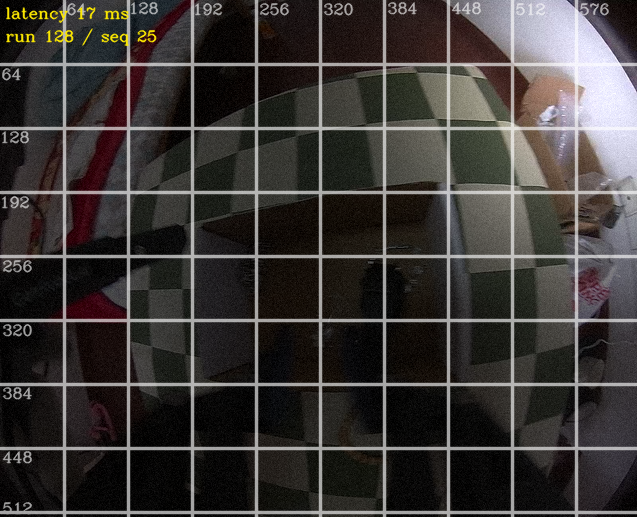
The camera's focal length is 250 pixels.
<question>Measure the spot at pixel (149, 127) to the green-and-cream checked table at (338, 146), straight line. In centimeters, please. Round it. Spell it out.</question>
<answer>Forty-six centimetres.</answer>
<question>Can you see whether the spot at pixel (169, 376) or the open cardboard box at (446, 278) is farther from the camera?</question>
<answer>The spot at pixel (169, 376).</answer>
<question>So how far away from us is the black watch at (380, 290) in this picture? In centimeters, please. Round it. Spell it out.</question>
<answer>Fifteen centimetres.</answer>
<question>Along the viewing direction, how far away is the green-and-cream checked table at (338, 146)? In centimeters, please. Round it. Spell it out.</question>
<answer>Twenty-two centimetres.</answer>
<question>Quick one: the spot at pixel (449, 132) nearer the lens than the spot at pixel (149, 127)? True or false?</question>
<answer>True.</answer>
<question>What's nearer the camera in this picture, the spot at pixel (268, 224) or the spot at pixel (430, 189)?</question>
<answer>The spot at pixel (430, 189).</answer>
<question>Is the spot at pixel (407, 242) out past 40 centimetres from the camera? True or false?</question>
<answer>False.</answer>
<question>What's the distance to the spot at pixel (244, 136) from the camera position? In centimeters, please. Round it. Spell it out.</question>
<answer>Twenty-five centimetres.</answer>
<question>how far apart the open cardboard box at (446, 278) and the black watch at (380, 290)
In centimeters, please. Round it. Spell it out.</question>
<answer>Four centimetres.</answer>
